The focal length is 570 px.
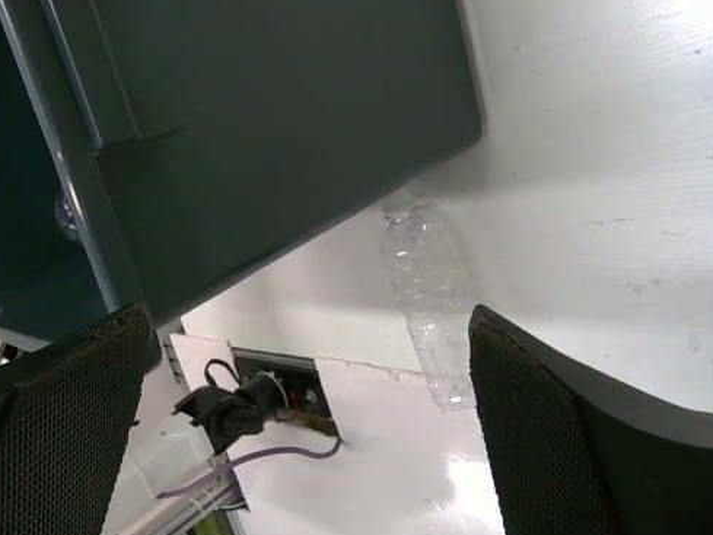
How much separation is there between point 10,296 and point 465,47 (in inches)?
16.20

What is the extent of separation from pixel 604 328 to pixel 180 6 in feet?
1.291

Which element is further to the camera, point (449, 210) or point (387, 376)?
point (387, 376)

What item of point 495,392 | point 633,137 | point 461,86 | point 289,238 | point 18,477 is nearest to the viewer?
point 18,477

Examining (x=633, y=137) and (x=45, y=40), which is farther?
(x=633, y=137)

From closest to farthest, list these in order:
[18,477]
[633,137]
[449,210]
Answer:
[18,477] → [633,137] → [449,210]

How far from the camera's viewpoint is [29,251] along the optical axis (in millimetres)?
464

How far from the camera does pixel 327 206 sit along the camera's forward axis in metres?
0.329

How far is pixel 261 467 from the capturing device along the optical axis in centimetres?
98.6

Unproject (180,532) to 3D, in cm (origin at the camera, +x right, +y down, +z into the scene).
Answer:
(-32.0, 48.0, 102.8)

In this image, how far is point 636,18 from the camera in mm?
370

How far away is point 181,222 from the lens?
0.251 meters

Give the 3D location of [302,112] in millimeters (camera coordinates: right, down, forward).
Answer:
(-30, -85, 310)

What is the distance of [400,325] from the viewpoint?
627mm

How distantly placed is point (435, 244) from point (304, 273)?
22.4cm

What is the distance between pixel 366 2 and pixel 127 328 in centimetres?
29.2

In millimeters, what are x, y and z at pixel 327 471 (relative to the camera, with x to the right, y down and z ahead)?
(-43, 299, 842)

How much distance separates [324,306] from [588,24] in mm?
427

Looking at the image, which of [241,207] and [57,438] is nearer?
[57,438]

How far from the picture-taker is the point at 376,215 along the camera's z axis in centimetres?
58.7

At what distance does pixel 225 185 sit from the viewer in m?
0.270

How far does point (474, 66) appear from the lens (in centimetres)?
45.5

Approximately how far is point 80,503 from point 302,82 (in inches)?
9.86
